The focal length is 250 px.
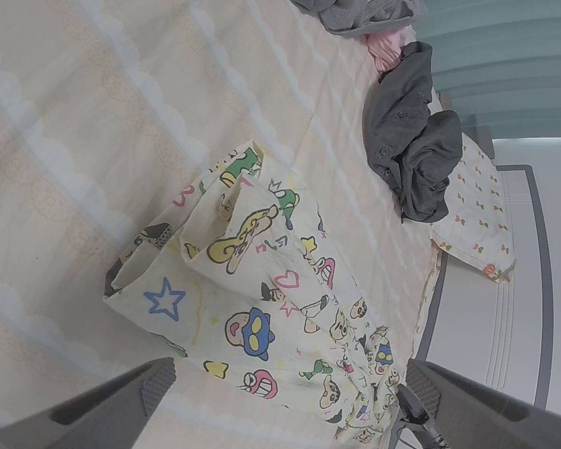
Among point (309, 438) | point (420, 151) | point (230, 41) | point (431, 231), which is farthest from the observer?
point (431, 231)

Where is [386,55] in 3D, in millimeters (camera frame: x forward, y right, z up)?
(414, 206, 339)

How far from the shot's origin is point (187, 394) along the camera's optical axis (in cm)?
16.5

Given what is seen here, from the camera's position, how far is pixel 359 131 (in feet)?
1.222

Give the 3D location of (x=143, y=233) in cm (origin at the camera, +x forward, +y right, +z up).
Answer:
(14.7, -8.7, -0.5)

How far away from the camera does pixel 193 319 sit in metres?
0.147

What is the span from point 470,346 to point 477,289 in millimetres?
224

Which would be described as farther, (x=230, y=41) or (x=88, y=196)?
(x=230, y=41)

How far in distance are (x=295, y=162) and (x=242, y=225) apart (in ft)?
0.495

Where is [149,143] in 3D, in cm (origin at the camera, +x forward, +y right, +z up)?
(15.3, -8.8, 5.5)

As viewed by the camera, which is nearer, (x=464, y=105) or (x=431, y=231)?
(x=431, y=231)

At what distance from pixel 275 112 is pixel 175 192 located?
0.433 feet

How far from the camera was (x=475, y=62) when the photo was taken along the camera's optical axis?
945mm

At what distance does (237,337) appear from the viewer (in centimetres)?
17.6

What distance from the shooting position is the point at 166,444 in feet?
0.480

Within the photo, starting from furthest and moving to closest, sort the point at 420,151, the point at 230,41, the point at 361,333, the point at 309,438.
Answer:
the point at 420,151
the point at 361,333
the point at 309,438
the point at 230,41

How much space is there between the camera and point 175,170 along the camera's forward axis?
16.7 cm

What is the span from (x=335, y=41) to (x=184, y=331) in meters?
0.424

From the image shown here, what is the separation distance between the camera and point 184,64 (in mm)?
168

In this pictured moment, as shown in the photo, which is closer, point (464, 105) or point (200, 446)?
point (200, 446)

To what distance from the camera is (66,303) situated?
0.374ft

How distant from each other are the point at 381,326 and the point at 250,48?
1.581ft

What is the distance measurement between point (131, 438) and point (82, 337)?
0.095 metres
